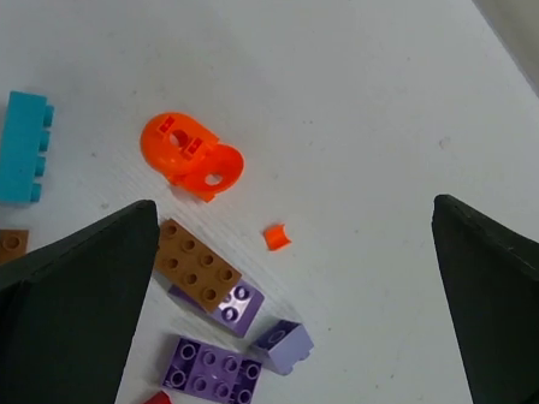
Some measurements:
> Looking at the image, is the lilac brick near <283, 346> situated on the gripper's left or right?
left
> By how much should the gripper move forward to bring its tips level with the lilac brick near <283, 346>? (Unit: centimeters)
The lilac brick near <283, 346>: 2.2 centimeters.
